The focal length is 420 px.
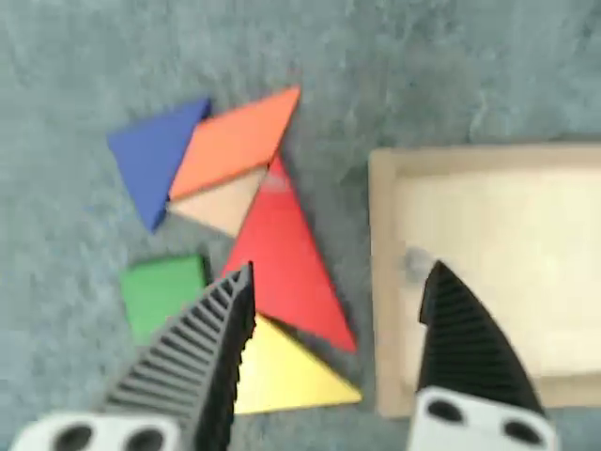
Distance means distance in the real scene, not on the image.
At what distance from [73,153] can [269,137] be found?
8.9 cm

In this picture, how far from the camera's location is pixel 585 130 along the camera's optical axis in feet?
0.67

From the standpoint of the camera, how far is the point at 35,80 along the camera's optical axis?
0.19 metres

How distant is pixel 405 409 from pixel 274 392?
0.194 ft

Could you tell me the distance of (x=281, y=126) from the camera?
0.613 feet

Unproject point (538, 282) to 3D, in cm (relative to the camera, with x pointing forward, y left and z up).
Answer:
(20.4, -11.5, -2.7)

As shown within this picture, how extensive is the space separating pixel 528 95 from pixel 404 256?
0.10 meters

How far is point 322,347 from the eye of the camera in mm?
201

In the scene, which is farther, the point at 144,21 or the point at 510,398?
the point at 144,21

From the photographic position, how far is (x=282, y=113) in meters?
0.19

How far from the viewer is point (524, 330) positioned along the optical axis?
0.671 ft

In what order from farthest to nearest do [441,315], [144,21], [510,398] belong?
1. [144,21]
2. [441,315]
3. [510,398]

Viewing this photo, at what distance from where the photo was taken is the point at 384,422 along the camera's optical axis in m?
0.20

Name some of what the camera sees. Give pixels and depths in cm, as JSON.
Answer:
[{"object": "green square", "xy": [161, 291], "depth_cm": 18.7}, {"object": "yellow triangle", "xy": [281, 376], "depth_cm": 19.1}, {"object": "small natural-wood triangle", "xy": [221, 202], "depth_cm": 18.8}, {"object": "orange parallelogram", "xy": [234, 140], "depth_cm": 18.6}, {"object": "blue triangle", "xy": [155, 155], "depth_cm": 18.5}, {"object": "large red triangle", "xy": [286, 259], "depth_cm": 19.2}]

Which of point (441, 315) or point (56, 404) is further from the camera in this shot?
point (56, 404)

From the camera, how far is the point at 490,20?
0.20 meters

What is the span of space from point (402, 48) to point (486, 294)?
12.2cm

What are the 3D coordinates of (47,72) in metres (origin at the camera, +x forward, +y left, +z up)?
(0.192, 0.113, 0.069)
